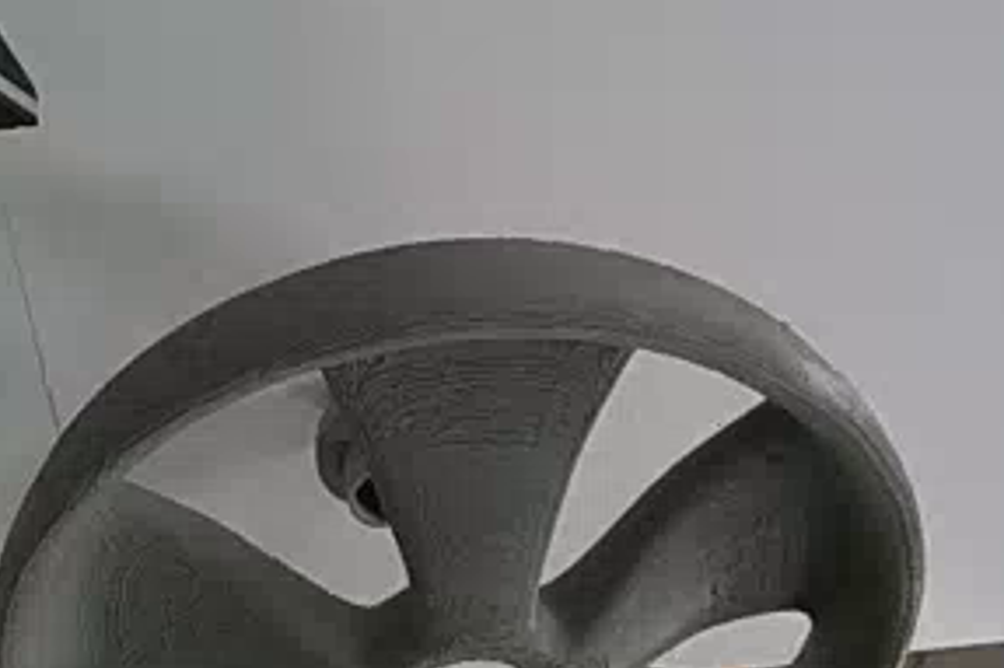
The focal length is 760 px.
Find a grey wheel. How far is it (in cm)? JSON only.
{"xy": [134, 564], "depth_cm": 22.7}
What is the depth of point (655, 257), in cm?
46.6
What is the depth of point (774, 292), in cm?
48.7
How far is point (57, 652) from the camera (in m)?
0.228
